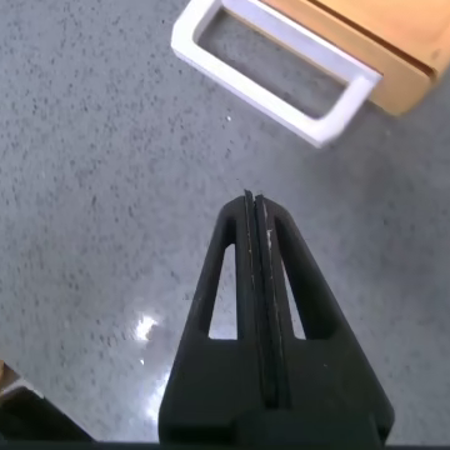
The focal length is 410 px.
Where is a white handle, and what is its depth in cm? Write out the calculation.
Position in the image: (319, 130)
Opposite edges: (245, 101), (295, 23)
Size in the image = √((295 - 245)² + (101 - 23)²) = 93 px
Physical size ≈ 6.1 cm
Depth = focal length × physical size / size in the image = 410 × 6.1 / 93 = 26.9 cm
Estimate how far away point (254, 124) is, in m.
0.327
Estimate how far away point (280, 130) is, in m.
0.324
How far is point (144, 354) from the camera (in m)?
0.326
